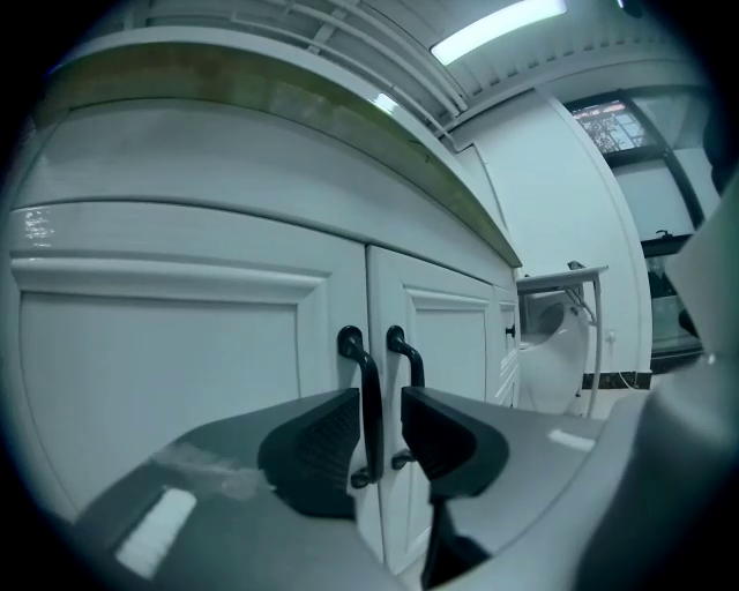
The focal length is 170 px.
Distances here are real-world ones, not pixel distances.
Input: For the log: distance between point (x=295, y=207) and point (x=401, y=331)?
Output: The distance is about 11.8 cm.
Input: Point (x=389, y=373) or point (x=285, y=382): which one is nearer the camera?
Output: point (x=285, y=382)
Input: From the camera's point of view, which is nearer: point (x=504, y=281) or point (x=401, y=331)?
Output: Should be point (x=401, y=331).
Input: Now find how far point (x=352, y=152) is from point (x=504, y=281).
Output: My estimate is 45.9 cm.
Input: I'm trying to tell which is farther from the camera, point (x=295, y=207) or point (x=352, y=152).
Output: Point (x=352, y=152), by depth.
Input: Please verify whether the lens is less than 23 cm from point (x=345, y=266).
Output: yes
